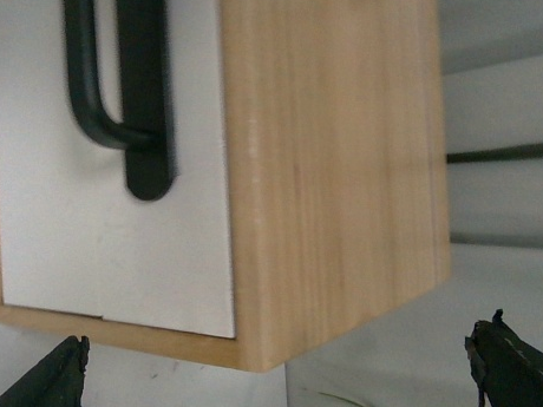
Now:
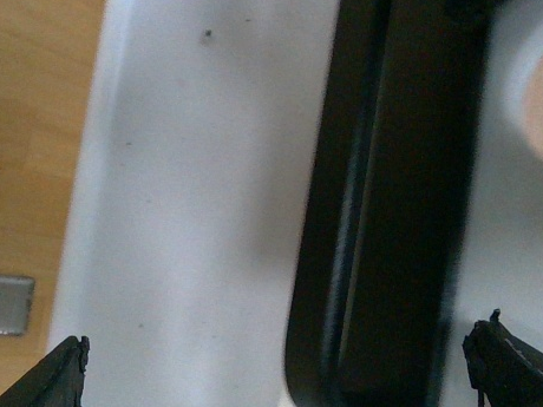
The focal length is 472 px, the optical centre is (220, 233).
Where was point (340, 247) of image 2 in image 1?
moved
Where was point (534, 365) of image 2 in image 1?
on the gripper
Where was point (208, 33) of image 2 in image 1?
out of view
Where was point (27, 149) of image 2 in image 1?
out of view
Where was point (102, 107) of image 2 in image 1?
out of view
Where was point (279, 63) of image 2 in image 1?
out of view
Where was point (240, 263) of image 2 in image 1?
out of view
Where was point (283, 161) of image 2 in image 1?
out of view
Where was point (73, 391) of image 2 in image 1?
on the gripper
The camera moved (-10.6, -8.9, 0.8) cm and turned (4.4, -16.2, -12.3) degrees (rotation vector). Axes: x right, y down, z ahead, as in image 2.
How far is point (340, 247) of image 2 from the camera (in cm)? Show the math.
Same point in image 1: it moved, so can't triangulate
Depth ≈ 10.6 cm
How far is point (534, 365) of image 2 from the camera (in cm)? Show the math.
Same point in image 1: it moves with the camera, so can't triangulate
Depth ≈ 8.4 cm
